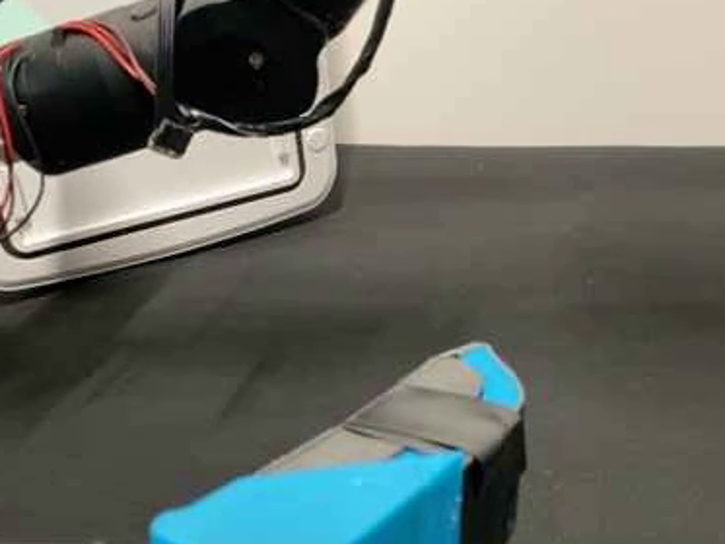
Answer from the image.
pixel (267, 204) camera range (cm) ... 60.6
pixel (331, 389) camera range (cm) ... 42.7
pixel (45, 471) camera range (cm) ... 38.5
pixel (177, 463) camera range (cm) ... 38.2
